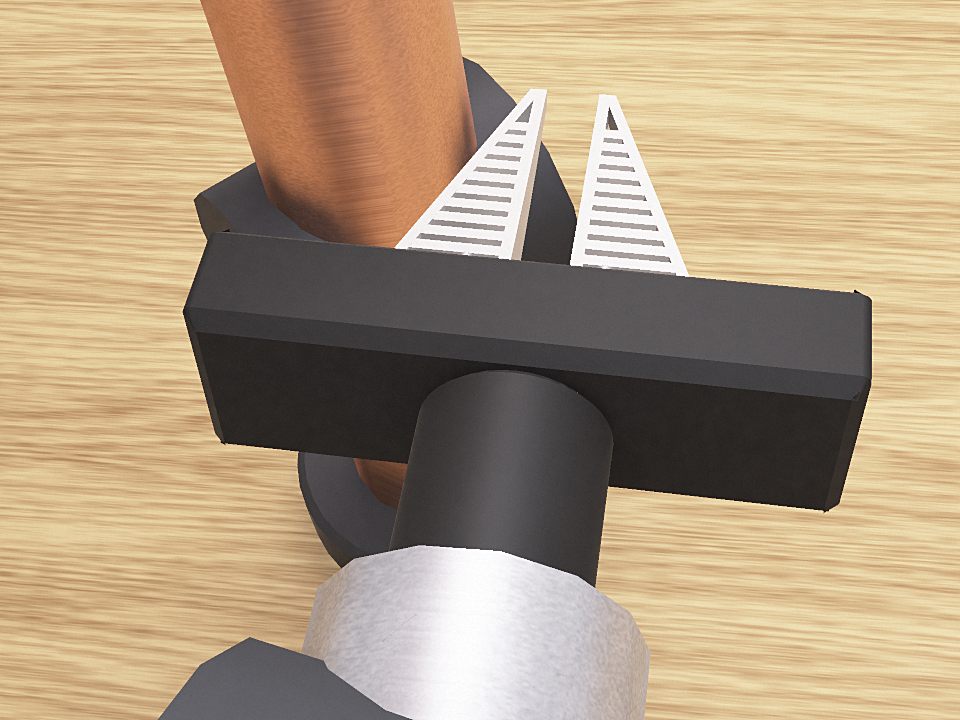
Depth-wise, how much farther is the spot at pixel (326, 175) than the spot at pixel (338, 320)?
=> roughly 13.1 centimetres
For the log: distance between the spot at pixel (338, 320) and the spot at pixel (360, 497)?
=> roughly 33.5 centimetres
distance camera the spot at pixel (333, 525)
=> roughly 69.1 centimetres
